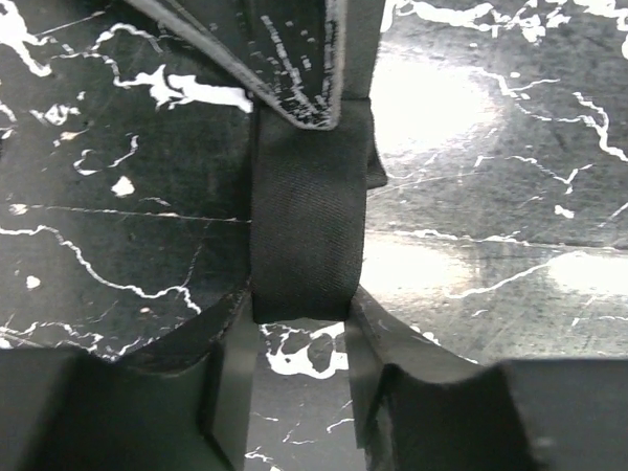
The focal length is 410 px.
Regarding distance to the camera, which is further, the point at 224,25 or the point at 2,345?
the point at 2,345

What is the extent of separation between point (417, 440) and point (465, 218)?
113 mm

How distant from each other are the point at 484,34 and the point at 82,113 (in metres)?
0.137

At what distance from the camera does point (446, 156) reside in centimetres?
14.9

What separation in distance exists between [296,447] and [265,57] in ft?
0.510

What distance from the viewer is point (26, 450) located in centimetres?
3.0

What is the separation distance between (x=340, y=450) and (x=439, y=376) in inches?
5.33

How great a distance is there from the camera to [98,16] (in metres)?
0.124

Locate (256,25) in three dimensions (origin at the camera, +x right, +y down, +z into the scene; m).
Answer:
(-0.014, -0.051, 0.098)

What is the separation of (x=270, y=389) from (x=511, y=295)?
0.107 m

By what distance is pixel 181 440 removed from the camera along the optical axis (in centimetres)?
5.9

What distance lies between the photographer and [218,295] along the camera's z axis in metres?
0.153

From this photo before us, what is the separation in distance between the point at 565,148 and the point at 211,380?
0.498 feet

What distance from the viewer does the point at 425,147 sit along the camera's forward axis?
14.7 cm

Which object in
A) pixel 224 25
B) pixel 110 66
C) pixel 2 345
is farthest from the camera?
pixel 2 345

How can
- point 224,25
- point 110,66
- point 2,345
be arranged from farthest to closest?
point 2,345 → point 110,66 → point 224,25

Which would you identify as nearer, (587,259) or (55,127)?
(55,127)

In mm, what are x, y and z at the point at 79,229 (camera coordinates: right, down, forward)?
(-82, -2, 140)

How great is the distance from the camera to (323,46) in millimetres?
103

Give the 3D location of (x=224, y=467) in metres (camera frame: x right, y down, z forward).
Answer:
(-0.019, 0.049, 0.085)

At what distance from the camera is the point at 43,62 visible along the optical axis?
0.125m

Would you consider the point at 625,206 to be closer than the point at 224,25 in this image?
No

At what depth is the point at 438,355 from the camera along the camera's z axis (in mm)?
81
